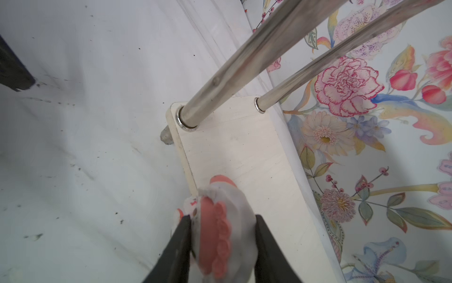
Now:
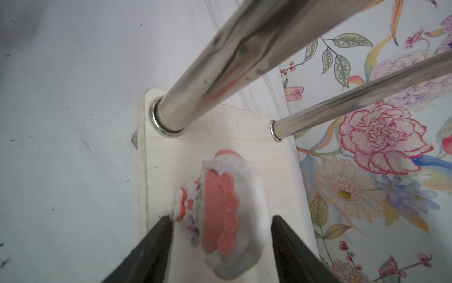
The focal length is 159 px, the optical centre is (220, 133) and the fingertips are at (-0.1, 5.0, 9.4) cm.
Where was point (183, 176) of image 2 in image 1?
[205, 153]
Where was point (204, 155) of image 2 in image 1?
[214, 136]
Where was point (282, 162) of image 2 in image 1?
[268, 127]
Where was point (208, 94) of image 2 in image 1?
[212, 104]
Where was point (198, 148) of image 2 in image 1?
[209, 133]
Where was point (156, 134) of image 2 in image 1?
[183, 131]
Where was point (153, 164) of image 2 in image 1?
[187, 149]
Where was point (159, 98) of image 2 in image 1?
[180, 108]
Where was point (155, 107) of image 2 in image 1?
[179, 115]
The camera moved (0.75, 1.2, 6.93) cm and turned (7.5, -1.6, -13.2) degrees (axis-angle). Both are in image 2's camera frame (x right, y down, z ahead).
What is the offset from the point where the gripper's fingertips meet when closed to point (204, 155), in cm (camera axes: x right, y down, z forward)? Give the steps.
Match in image 1: (214, 136)
Lens distortion: small
Without the rotation = (214, 136) rotated by (-7.5, 1.6, 13.2) degrees = (215, 156)
Parallax in x = 215 - 204 = 11 px
Pixels from centre = 215 - 220 = -5 px
Depth = (focal length * move right - pixels from centre * move ahead) / parallax = (159 * 0.75 - (-5) * 6.93) / 11 = (119.25 - (-34.65)) / 11 = 153.9 / 11 = 14.0 cm
Right of the camera = (x - centre x) * depth / focal length = (204 - 220) * 14.0 / 159 = -1.4 cm
Down from the camera = (y - centre y) * depth / focal length = (155 - 133) * 14.0 / 159 = 1.9 cm
From the fingertips = (right, down, depth) - fingertips = (-1.4, 1.9, 14.0) - (-0.1, 5.0, 9.4) = (-1.3, -3.1, 4.6) cm
Would the fingertips close on that exact spot? no
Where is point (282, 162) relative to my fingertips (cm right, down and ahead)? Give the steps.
Match in image 1: (268, 127)
Lens distortion: small
Without the rotation = (268, 127) rotated by (-7.5, 1.6, 13.2) degrees = (271, 160)
Parallax in x = 271 - 282 = -11 px
Pixels from centre = 271 - 220 = 51 px
Depth = (focal length * move right - pixels from centre * move ahead) / parallax = (159 * 0.75 - 51 * 6.93) / (-11) = (119.25 - 353.43) / (-11) = -234.18 / (-11) = 21.3 cm
Right of the camera ≈ 8.4 cm
Down from the camera ≈ 3.6 cm
From the fingertips = (right, down, depth) - fingertips = (8.4, 3.6, 21.3) - (-0.1, 5.0, 9.4) = (8.5, -1.4, 11.9) cm
Would the fingertips close on that exact spot? no
